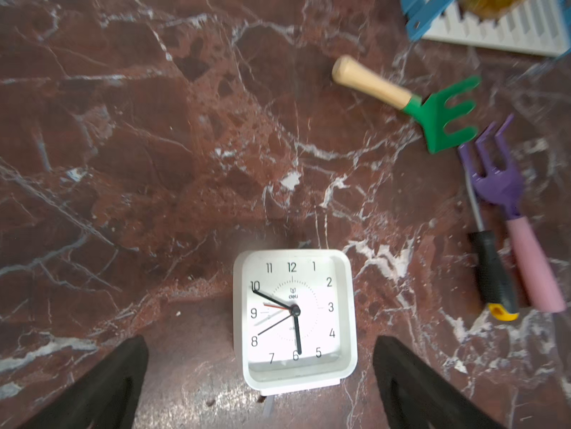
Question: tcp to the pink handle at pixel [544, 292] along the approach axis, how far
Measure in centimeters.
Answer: about 13.9 cm

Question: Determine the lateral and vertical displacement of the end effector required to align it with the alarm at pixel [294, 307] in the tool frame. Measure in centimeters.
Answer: right 2.5 cm and down 4.7 cm

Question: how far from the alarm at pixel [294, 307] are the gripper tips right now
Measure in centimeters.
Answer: about 8.3 cm

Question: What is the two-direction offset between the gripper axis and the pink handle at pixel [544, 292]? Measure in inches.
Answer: right 12.5 in and down 4.2 in

